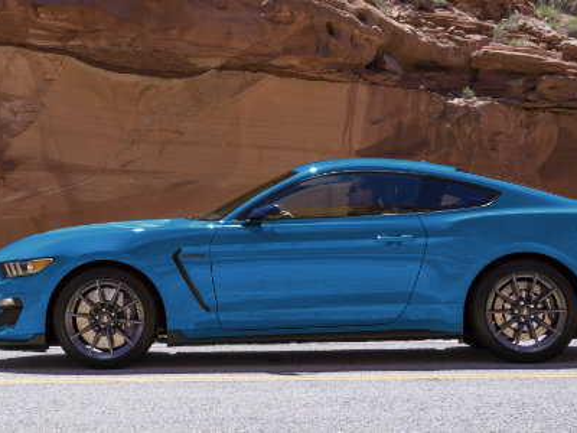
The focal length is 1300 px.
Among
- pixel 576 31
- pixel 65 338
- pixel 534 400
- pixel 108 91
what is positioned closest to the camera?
pixel 534 400

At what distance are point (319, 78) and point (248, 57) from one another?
1.08 meters

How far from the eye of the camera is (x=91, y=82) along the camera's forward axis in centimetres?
1688

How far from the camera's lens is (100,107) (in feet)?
55.6

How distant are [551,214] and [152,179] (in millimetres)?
9744

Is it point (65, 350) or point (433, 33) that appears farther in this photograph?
point (433, 33)

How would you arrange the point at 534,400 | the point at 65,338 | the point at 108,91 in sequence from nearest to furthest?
the point at 534,400
the point at 65,338
the point at 108,91

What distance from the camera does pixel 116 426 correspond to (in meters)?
5.15

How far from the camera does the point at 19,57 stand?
650 inches

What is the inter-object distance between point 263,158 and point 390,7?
430 centimetres

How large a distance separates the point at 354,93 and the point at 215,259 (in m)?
11.1

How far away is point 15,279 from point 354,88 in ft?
37.2

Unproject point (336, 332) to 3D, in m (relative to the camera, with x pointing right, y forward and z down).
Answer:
(0.27, 7.39, 0.66)

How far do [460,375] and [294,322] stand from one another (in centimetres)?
102

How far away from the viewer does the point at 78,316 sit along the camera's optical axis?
7.25 metres

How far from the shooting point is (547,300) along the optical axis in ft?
24.9

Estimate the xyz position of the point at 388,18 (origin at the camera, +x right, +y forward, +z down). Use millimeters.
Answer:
(1473, 19132, -2919)

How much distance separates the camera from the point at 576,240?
7654mm

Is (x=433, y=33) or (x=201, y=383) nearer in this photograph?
(x=201, y=383)

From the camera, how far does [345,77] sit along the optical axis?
18.1 metres

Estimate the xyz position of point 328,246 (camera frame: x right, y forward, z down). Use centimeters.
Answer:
(23, 740, 17)

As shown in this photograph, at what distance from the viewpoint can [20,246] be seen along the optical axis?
24.6ft

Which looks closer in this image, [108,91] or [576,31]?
[108,91]
